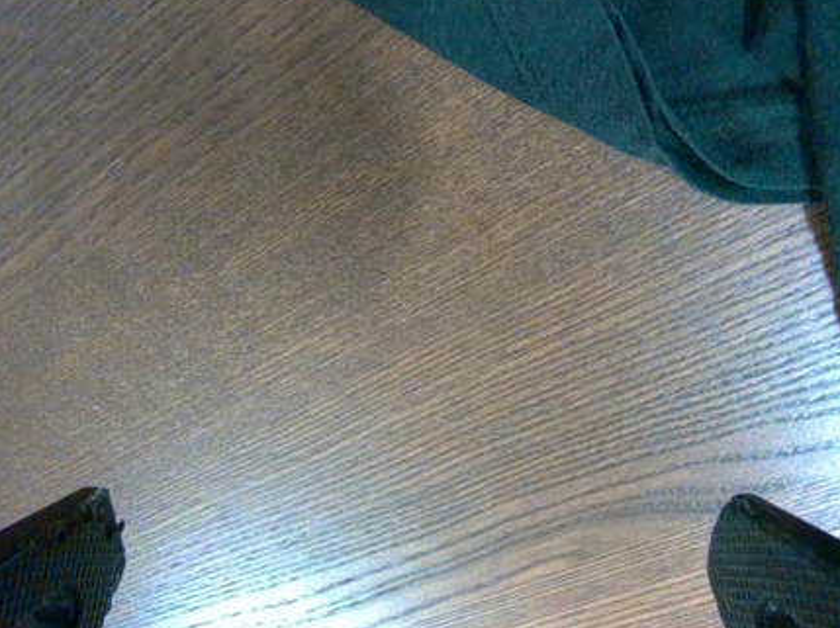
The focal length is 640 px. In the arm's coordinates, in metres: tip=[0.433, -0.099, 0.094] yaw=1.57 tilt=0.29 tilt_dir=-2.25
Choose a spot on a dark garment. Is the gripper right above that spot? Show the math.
Dark garment: pixel (809, 69)
Where the gripper would land: (494, 328)
Error right in the image ≈ 0.073 m
Error up in the image ≈ 0.072 m
Image right, in the arm's axes = (cos(yaw), sin(yaw)) = (cos(1.57), sin(1.57)) = (0.001, 1.000)
Image up, in the arm's axes = (-sin(yaw), cos(yaw)) = (-1.000, 0.001)
Move = error right × image right + error up × image up = 0.073 × (0.001, 1.000) + 0.072 × (-1.000, 0.001) = (-0.072, 0.073) m
Target = tip + move = (0.433, -0.099) + (-0.072, 0.073) = (0.361, -0.026) m
Length of the move = √((-0.072)² + 0.073²) = 0.103 m
Lined up (within 0.02 m)? 0.103 ≥ 0.02, so no
